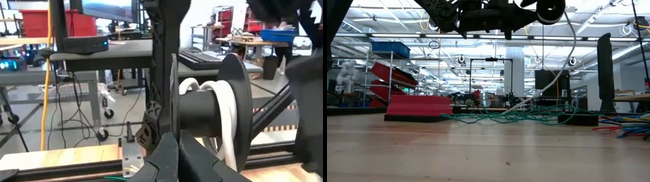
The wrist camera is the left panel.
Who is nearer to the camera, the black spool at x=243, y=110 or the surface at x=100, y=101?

Closer: the black spool at x=243, y=110

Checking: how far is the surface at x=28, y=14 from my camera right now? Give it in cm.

The depth is 164.3 cm.

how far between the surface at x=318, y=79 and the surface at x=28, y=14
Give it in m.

It comes to 1.955 m.

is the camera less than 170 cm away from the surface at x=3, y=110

No.

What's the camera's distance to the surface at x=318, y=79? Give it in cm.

The depth is 11.4 cm.

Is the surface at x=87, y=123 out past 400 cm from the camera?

No.

